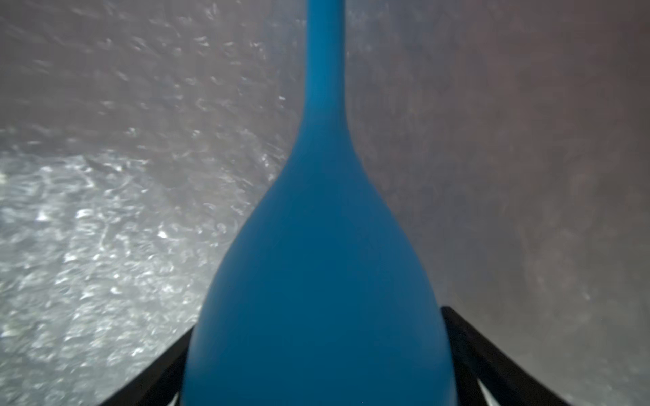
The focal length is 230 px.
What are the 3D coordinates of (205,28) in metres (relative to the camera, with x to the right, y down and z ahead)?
(-0.046, -0.061, 0.086)

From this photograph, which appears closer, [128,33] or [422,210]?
[128,33]

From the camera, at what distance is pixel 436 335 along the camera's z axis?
2.41 inches

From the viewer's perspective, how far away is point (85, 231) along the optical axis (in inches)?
3.80

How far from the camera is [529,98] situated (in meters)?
0.097

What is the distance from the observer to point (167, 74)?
0.088 m

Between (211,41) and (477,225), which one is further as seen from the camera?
(477,225)

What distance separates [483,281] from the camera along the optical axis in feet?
0.393

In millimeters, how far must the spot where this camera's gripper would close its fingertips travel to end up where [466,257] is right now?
79

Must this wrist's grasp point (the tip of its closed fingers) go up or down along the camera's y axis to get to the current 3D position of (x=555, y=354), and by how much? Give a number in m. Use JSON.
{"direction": "down", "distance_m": 0.026}

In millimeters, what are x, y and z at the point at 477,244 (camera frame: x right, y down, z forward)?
(77, 21, 116)

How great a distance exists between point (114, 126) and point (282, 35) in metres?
0.075

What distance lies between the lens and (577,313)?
0.115 metres

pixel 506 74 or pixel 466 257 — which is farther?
pixel 466 257

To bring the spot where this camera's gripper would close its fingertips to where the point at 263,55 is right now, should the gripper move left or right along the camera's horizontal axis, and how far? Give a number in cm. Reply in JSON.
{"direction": "left", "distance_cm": 2.6}

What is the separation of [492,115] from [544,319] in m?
0.103

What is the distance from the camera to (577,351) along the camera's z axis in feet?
0.391

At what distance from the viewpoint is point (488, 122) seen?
4.00 inches

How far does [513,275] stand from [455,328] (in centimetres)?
6.0

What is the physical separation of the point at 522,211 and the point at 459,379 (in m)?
0.076

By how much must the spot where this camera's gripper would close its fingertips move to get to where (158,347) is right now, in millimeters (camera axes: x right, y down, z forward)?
(-88, 21, 23)

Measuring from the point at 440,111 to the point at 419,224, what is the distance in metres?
0.052

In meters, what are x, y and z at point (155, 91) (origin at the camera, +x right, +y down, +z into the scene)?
(-0.067, -0.039, 0.089)

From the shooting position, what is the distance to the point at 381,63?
4.01 inches

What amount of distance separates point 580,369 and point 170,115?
0.760ft
